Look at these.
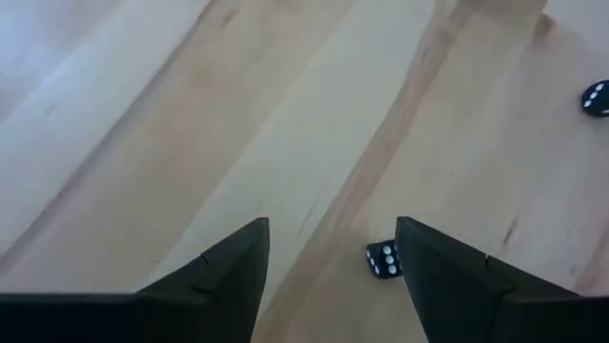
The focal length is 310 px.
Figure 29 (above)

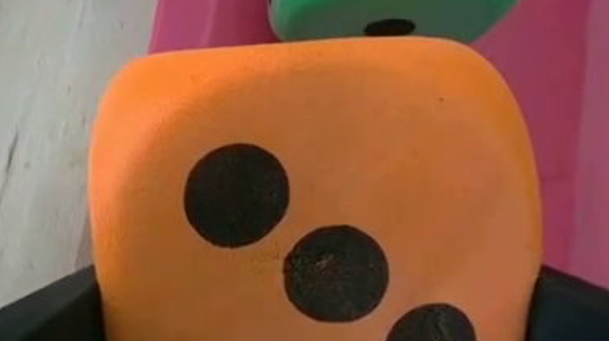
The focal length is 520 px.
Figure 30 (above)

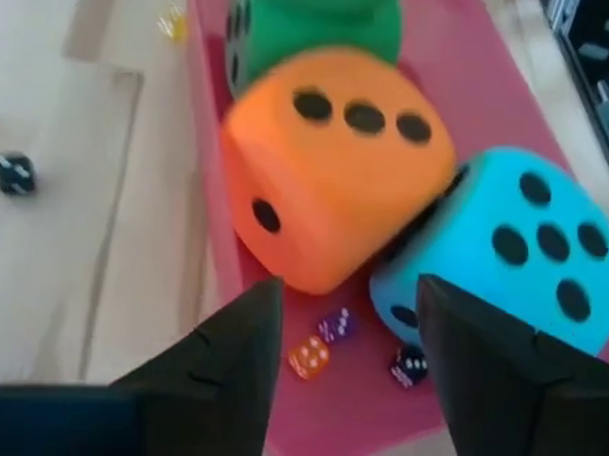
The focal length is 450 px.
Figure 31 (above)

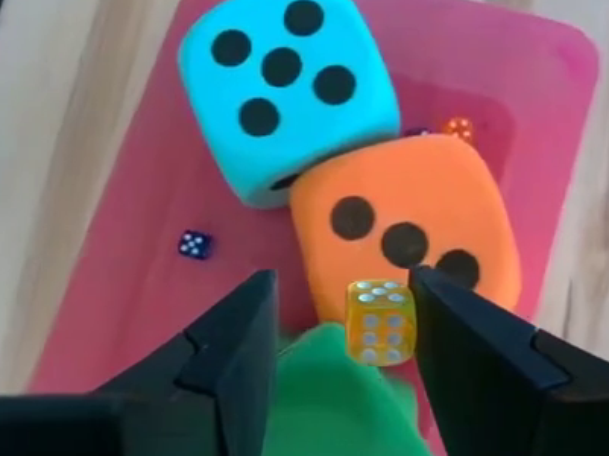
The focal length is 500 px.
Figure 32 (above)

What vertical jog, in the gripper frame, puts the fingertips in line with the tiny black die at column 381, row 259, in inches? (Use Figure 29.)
down: 0.5 inches
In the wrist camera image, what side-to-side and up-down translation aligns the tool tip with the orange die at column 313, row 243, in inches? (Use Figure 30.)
left: 0.1 inches; up: 0.7 inches
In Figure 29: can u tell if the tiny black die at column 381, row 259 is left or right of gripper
right
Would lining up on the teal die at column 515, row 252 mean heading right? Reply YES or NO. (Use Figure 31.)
YES
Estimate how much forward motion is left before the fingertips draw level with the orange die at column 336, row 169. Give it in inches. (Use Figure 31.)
2.5 inches
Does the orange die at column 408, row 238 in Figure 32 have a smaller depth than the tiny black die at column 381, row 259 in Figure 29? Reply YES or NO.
NO
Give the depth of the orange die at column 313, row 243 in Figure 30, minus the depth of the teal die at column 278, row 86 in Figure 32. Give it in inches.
-4.5 inches
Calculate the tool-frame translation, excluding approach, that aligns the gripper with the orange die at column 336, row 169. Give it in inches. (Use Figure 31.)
left: 0.1 inches; up: 0.6 inches
